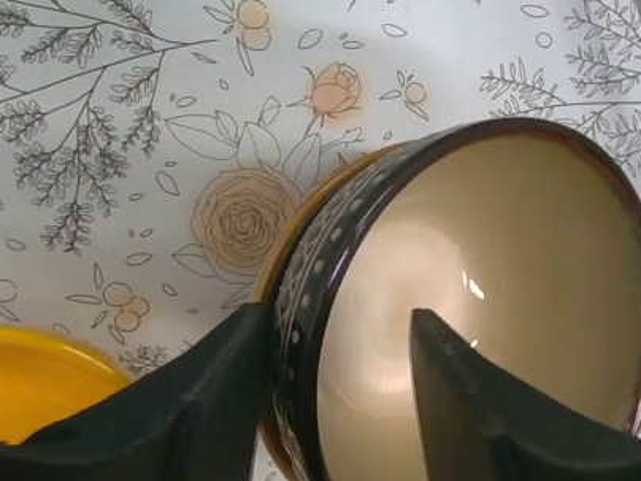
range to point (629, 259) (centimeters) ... 16.4
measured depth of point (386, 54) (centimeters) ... 22.4
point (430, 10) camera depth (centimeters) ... 22.4
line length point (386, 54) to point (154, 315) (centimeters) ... 12.4
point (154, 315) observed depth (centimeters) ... 22.0
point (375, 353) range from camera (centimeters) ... 19.1
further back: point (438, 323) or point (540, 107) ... point (540, 107)
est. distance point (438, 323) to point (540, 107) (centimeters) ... 14.0
